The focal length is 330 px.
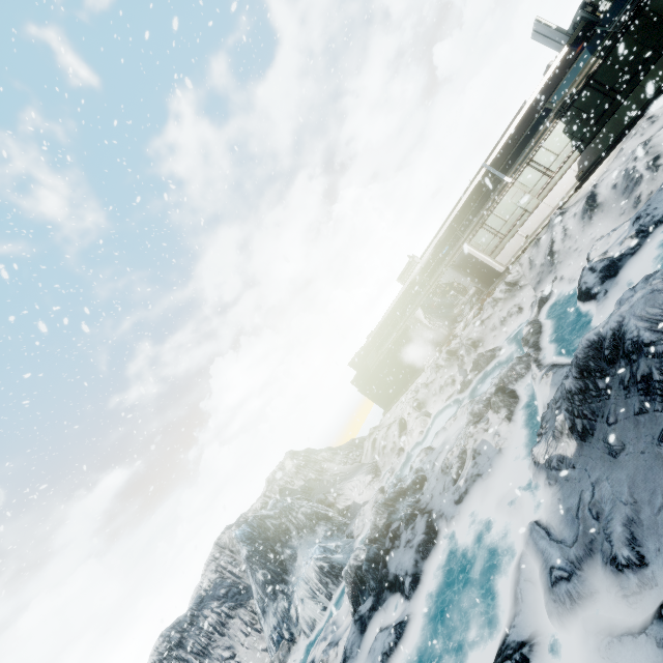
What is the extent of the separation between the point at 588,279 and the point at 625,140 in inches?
367

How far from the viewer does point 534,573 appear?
6.09 metres

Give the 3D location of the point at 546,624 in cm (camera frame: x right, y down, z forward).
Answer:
(347, 473, 536)

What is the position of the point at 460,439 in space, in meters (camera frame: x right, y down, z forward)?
(4.64, 3.90, 11.94)

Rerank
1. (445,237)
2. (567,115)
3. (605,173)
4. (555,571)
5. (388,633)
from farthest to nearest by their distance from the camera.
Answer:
(445,237), (567,115), (605,173), (388,633), (555,571)

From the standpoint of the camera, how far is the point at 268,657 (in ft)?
52.9

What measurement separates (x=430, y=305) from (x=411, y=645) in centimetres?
2648

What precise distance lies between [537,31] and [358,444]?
29895mm

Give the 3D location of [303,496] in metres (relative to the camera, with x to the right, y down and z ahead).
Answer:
(-1.98, 11.51, 23.09)

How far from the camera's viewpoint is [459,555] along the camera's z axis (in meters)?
8.68

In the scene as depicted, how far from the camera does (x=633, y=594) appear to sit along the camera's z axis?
4.45m

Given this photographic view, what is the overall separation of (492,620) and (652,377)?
5477 mm

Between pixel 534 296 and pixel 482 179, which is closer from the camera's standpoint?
pixel 534 296

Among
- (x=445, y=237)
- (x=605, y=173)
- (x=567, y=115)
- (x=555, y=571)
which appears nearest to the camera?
(x=555, y=571)

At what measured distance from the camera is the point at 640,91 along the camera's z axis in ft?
47.3

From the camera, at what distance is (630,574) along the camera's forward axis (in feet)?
14.9

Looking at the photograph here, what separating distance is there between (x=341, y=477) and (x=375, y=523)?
12.0 metres

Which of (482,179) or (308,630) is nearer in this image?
(308,630)

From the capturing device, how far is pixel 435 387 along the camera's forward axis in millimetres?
19016

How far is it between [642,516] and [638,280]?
7.13 meters

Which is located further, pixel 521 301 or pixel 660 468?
pixel 521 301

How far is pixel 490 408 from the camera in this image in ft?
36.4

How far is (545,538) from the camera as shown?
6.15m
